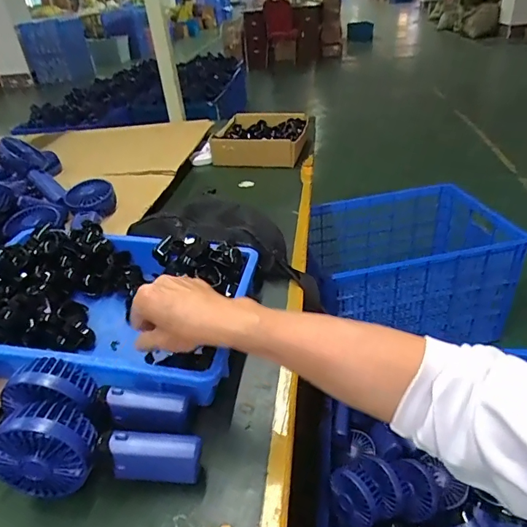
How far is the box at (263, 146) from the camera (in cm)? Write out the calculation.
Opposite edges: (209, 139), (307, 139)
Physical size: about 24.7 cm
Apparent size = 307 - 209 = 98 px
Focal length: about 430 px
Distance from the camera = focal length * physical size / apparent size = 430 * 24.7 / 98 = 108.4 cm
